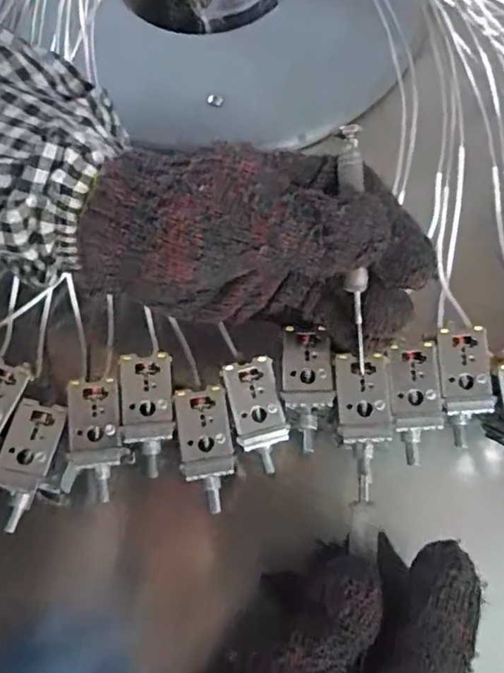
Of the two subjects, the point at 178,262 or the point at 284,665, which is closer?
the point at 284,665

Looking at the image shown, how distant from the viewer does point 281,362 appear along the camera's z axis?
24.9 centimetres

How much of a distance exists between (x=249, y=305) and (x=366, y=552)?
4.65 inches

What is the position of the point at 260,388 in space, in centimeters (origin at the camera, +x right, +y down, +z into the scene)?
(0.4, 2.3, 24.7)

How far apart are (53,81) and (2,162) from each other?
0.06 metres

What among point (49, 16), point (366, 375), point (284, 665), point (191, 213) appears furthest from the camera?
point (49, 16)

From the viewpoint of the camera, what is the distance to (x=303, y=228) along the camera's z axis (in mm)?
212

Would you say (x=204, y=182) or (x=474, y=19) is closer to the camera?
(x=204, y=182)

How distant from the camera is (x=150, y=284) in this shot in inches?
9.49

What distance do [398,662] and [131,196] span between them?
0.635 feet

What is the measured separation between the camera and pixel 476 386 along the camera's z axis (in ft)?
0.79

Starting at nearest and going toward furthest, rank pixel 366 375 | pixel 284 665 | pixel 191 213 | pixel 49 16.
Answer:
pixel 284 665
pixel 191 213
pixel 366 375
pixel 49 16

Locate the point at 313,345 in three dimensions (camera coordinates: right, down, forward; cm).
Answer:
(2.8, 0.4, 25.1)

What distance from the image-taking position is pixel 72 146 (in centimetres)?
22.8

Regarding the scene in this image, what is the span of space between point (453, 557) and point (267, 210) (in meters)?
0.14

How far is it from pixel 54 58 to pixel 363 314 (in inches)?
7.61

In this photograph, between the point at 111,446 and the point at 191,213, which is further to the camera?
the point at 111,446

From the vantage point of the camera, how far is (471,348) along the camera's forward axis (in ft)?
0.80

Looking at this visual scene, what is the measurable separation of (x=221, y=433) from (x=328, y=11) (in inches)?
11.27

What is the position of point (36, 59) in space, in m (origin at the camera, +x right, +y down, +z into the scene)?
(-0.101, -0.130, 0.270)

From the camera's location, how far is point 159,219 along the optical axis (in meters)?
0.22

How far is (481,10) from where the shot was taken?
29.4cm

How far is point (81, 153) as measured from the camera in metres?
0.23
